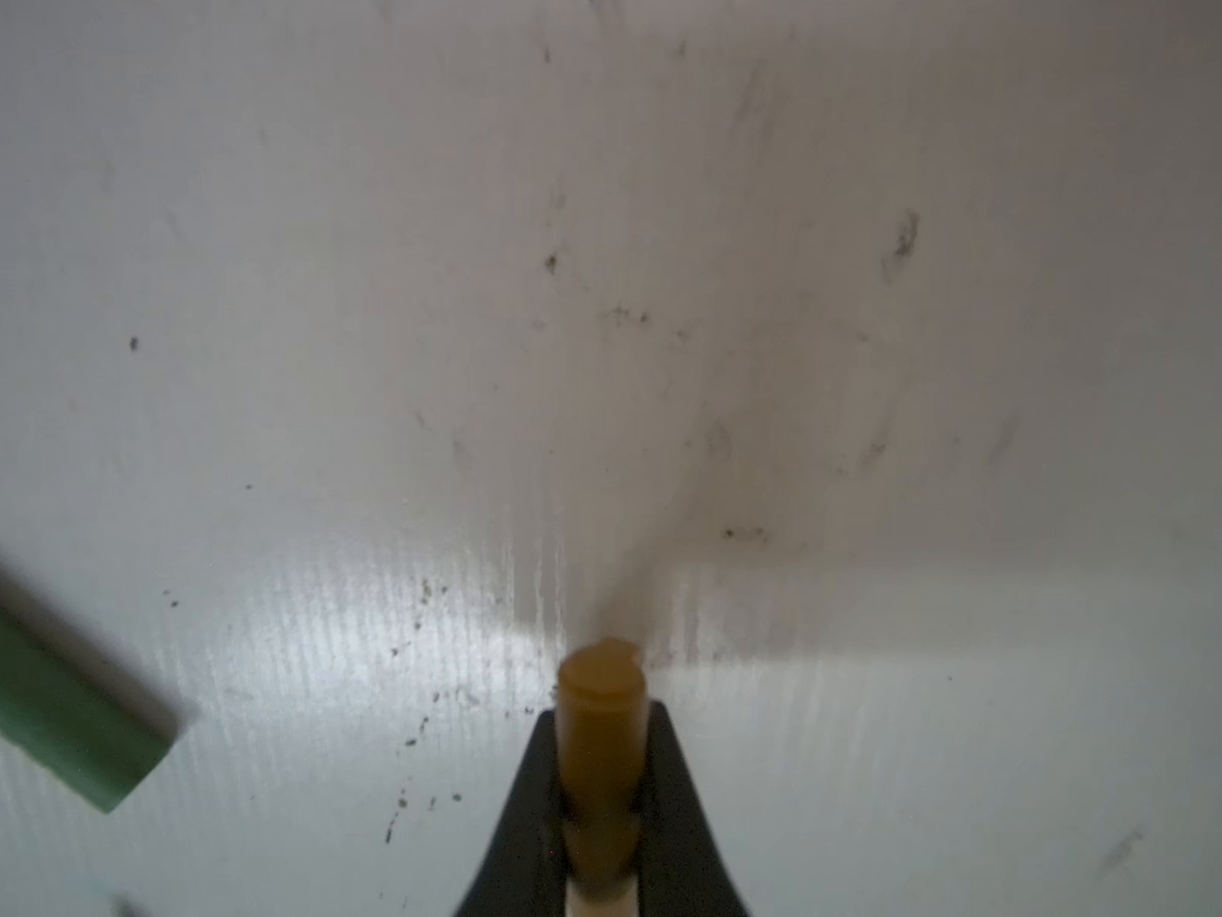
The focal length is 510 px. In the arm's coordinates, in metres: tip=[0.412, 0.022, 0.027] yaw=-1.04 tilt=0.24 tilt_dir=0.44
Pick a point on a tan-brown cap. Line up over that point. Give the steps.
Tan-brown cap: pixel (599, 738)
Where the gripper would land: (591, 737)
Gap right in the image ≈ 0.001 m
Gap up in the image ≈ 0.011 m
Image right, in the arm's axes = (cos(yaw), sin(yaw)) = (cos(-1.04), sin(-1.04)) = (0.506, -0.862)
Image up, in the arm's axes = (-sin(yaw), cos(yaw)) = (0.862, 0.506)
Move = gap right · image right + gap up · image up = 0.001 · (0.506, -0.862) + 0.011 · (0.862, 0.506) = (0.010, 0.005) m
New position = tip + move = (0.412, 0.022) + (0.010, 0.005) = (0.422, 0.027) m
Distance to move = √(0.010² + 0.005²) = 0.011 m
Already lined up (within 0.02 m)? 0.011 < 0.02, so yes
